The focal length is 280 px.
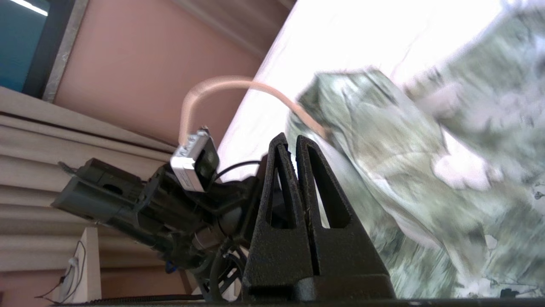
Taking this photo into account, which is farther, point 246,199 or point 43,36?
point 43,36

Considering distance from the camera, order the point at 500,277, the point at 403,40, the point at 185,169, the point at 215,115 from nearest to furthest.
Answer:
the point at 185,169, the point at 500,277, the point at 403,40, the point at 215,115

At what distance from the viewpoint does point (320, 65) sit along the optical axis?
0.69 meters

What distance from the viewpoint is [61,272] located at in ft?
4.67

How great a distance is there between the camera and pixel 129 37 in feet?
4.58

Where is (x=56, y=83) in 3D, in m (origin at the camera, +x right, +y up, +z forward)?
(-1.063, 0.349, 1.324)

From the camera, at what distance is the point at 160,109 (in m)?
1.62

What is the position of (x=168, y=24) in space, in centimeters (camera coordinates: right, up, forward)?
(-56.2, 69.9, 145.5)

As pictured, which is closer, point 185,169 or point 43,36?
point 185,169

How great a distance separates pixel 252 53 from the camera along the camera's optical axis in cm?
174.2

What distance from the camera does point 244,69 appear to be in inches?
69.70

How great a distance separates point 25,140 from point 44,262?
2.056ft

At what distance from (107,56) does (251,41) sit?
0.80m

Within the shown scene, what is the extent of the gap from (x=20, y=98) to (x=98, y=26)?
1.575ft

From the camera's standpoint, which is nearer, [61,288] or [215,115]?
[61,288]

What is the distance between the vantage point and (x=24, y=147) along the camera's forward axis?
1.26 m

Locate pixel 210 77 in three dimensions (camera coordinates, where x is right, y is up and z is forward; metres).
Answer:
(-0.390, 0.475, 1.687)

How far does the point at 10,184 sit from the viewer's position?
1.28m

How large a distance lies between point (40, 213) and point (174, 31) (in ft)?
3.84

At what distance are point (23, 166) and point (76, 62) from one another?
557 millimetres

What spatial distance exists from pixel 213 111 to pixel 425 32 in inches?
55.74

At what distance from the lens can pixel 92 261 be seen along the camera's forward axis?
4.074 feet

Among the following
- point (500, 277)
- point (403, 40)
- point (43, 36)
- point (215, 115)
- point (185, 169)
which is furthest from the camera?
point (215, 115)
